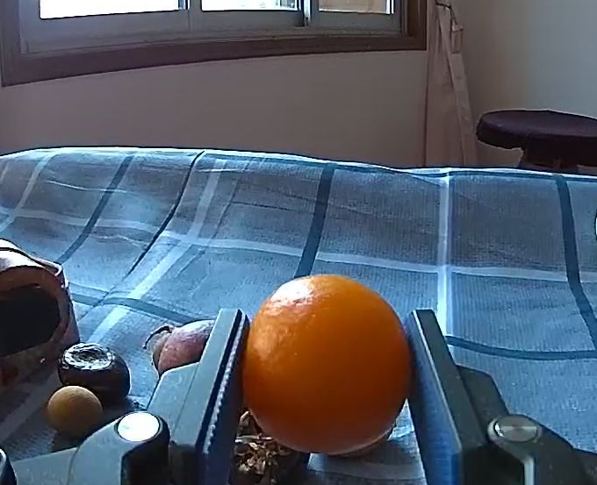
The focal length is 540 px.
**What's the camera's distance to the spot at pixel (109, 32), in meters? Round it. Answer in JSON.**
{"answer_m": 1.34}

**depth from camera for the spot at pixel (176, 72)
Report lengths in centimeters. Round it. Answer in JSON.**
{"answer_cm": 148}

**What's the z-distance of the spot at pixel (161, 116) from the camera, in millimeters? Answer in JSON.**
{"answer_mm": 1488}

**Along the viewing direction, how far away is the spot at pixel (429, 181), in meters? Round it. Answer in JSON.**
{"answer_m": 0.45}

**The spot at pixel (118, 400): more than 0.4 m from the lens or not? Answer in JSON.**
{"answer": false}

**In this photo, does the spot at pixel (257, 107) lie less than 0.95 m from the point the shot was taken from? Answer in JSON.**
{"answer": false}

